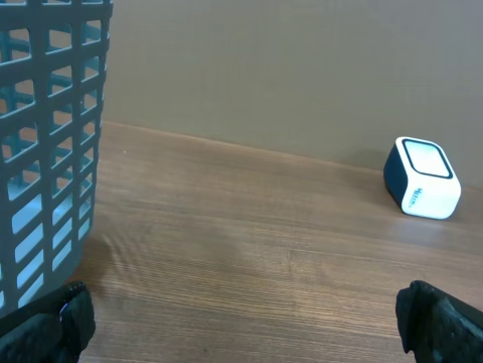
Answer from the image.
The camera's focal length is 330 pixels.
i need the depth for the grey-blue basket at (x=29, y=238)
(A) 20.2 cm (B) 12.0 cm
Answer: (A)
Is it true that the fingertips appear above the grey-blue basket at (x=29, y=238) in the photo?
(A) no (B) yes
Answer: (A)
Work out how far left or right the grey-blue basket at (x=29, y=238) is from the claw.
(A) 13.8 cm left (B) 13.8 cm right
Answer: (A)
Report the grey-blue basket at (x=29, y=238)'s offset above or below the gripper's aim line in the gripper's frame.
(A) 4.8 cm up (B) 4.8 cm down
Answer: (B)
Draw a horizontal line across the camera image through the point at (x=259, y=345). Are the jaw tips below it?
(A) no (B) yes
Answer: (A)
